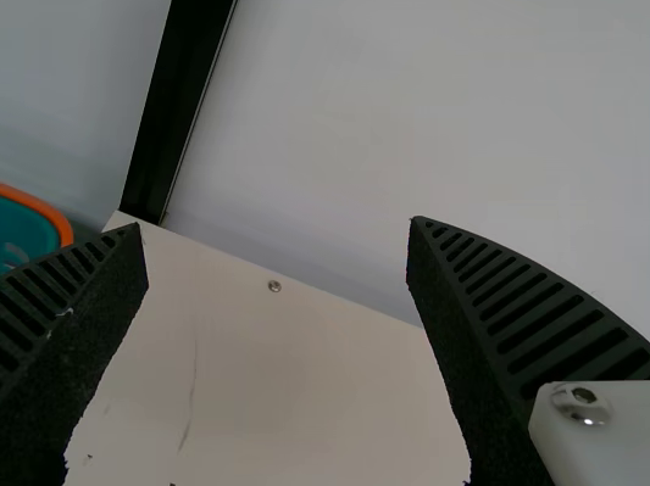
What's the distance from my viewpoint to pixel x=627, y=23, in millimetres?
381

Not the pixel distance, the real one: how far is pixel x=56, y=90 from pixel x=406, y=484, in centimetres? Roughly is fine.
47

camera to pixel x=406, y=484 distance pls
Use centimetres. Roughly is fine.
42

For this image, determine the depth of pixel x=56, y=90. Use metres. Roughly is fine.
0.42

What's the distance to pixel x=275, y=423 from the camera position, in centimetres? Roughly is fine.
40

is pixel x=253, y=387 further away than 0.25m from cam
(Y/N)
Y

